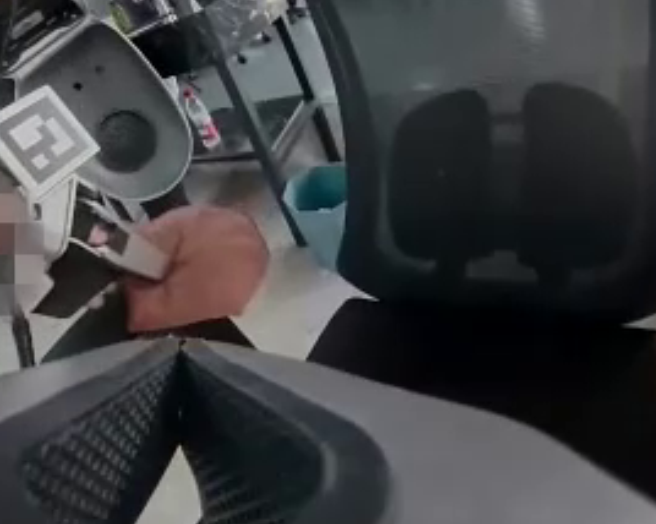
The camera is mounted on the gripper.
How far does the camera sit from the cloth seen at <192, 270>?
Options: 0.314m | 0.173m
0.314m
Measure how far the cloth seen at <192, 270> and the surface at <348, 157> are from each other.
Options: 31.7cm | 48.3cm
31.7cm
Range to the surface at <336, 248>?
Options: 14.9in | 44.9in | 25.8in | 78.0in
44.9in
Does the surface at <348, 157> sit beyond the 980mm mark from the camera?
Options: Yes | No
No
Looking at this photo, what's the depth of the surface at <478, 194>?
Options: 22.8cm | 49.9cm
49.9cm
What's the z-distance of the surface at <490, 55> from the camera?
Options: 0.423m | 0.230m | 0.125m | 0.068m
0.423m
